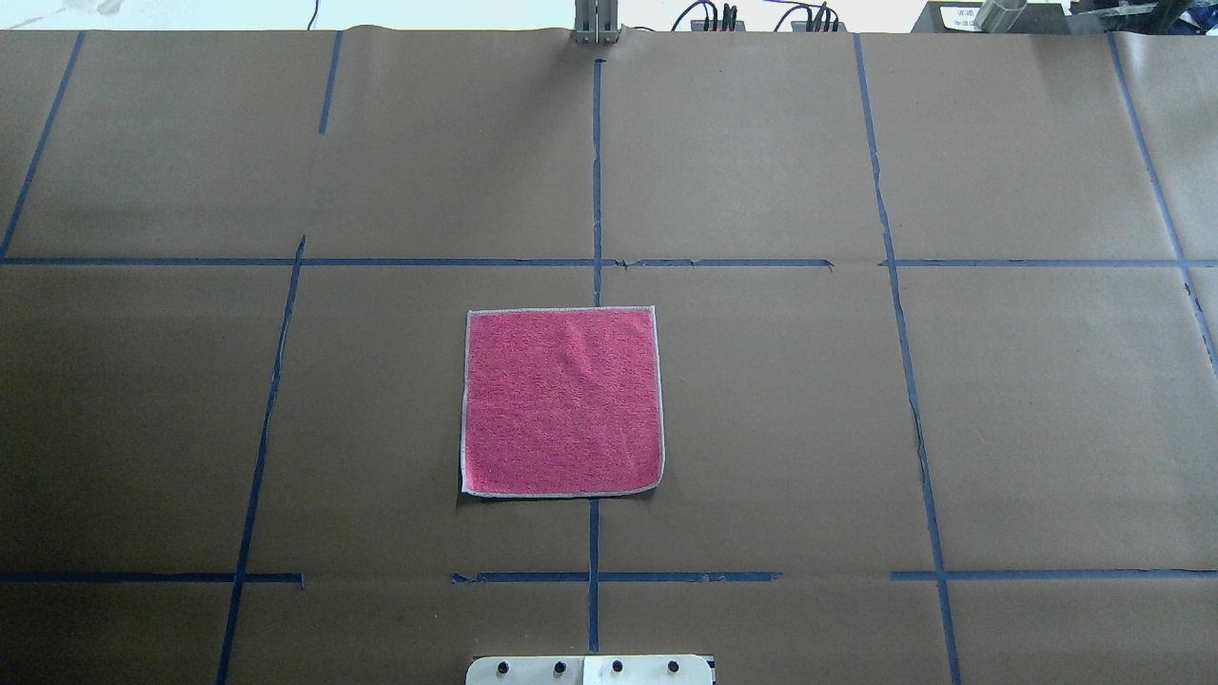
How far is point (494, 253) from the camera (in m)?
0.901
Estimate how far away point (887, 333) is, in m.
0.863
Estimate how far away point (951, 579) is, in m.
0.759
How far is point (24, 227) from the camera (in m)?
0.901
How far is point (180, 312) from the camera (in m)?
0.860
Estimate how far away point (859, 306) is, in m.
0.883
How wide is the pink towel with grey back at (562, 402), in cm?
24.7
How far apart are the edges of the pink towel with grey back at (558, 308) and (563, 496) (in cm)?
23.9
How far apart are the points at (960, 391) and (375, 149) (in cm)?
85.7
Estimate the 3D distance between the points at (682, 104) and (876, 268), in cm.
36.9
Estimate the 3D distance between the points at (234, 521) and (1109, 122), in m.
1.305
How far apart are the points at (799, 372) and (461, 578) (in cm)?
47.9
